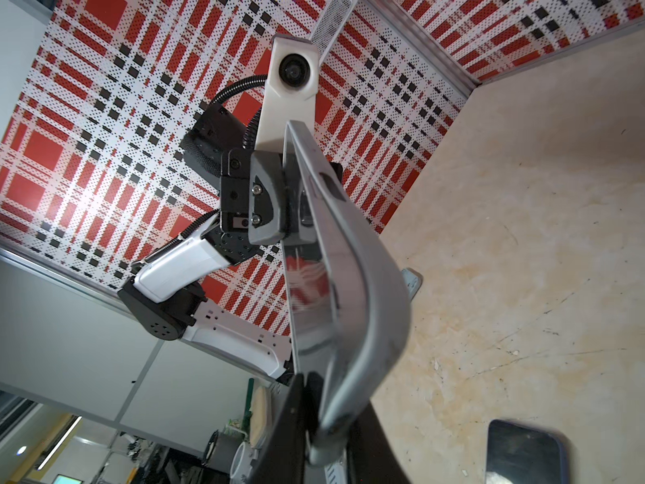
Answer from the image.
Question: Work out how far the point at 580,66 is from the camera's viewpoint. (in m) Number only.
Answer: 0.453

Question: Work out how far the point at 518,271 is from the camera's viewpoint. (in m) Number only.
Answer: 0.376

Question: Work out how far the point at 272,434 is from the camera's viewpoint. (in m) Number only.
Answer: 0.069

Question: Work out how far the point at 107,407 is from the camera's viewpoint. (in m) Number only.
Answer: 0.902

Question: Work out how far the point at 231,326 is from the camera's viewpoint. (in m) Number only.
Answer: 0.501

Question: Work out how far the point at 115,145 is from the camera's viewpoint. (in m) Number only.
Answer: 0.695

